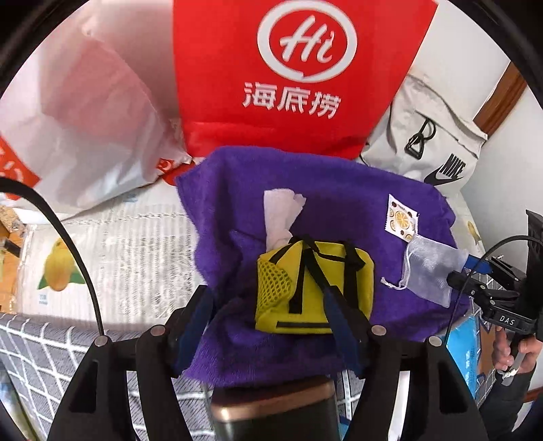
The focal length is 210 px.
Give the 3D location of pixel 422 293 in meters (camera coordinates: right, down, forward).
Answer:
(0.190, 0.071, 0.198)

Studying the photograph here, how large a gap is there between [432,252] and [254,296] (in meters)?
0.222

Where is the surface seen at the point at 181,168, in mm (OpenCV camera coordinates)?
(-101, -79, 222)

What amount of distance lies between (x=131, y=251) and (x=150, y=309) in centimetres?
6.1

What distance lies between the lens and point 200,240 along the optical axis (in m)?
0.155

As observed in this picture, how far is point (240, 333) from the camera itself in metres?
0.138

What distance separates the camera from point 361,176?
0.236 metres

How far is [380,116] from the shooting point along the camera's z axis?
18.6cm

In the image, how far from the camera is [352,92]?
0.159 metres

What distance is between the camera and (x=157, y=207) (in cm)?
19.6

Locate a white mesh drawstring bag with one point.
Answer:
[428,268]

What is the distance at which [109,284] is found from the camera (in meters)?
0.154

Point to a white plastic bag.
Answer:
[85, 112]

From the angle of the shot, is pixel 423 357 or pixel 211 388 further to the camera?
pixel 211 388

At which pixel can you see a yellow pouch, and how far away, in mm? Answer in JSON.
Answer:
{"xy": [312, 288], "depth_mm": 156}

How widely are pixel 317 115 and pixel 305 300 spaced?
180 mm

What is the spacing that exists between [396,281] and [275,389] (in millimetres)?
181

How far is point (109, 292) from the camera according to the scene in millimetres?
150

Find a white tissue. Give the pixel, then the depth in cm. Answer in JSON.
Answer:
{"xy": [282, 217], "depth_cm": 18.6}

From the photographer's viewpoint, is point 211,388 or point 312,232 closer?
point 211,388

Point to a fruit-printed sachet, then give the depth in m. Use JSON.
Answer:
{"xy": [402, 221], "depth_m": 0.245}

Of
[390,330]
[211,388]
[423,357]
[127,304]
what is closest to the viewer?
[423,357]

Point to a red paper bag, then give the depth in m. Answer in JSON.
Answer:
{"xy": [299, 68], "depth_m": 0.138}
